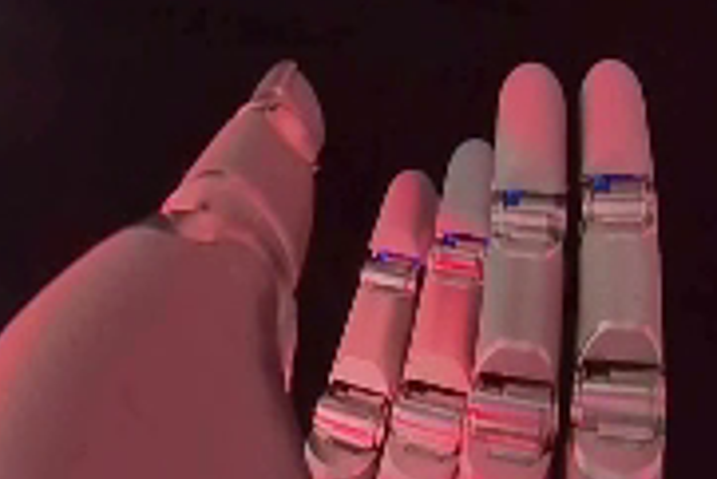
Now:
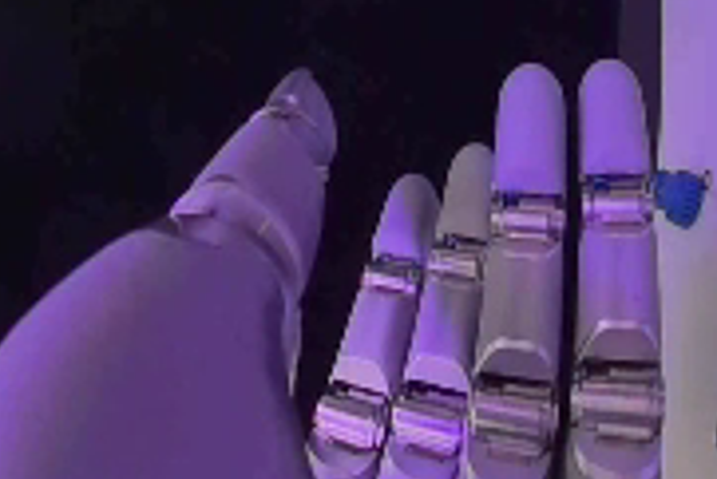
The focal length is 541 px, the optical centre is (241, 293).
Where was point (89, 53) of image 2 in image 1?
[170, 139]
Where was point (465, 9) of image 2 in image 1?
[549, 37]
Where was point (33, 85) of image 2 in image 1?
[116, 178]
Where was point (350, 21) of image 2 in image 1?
[434, 69]
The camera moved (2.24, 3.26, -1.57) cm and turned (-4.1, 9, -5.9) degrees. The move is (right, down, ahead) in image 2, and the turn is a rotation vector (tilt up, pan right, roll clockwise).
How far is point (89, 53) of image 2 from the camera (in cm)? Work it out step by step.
Same point in image 1: (170, 139)
Lens distortion: too large to triangulate
Depth by eye ≈ 70.9 cm
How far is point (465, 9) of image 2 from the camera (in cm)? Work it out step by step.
Same point in image 1: (549, 37)
Lens distortion: too large to triangulate
Depth by eye ≈ 60.0 cm
